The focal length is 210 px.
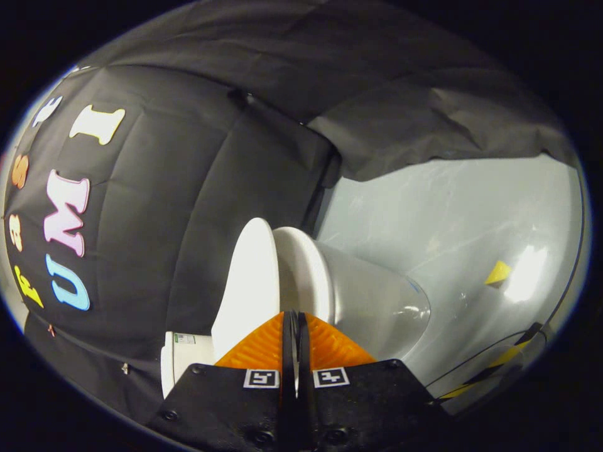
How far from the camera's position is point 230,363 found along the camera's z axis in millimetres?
71

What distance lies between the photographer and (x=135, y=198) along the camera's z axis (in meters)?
0.505

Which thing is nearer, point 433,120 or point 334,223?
point 433,120

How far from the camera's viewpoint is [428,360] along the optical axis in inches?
11.04

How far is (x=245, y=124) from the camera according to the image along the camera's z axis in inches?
23.47

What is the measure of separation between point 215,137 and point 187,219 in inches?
12.66

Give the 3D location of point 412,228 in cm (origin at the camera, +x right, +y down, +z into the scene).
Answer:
(28.9, 0.6, 48.0)

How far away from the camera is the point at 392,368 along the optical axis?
59 mm

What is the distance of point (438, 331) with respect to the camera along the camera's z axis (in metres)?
0.304

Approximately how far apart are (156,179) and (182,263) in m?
0.351

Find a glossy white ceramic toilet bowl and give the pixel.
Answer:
[369,301]

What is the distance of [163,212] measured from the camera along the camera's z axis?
565 mm

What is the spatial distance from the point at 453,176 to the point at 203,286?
929 mm

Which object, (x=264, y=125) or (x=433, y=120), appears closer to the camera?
(x=433, y=120)

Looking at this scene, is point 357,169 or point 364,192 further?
point 357,169

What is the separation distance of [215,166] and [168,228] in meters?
0.289

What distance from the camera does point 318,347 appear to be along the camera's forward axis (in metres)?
0.090

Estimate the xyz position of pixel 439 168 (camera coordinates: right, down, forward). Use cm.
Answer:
(38.0, -18.5, 45.4)
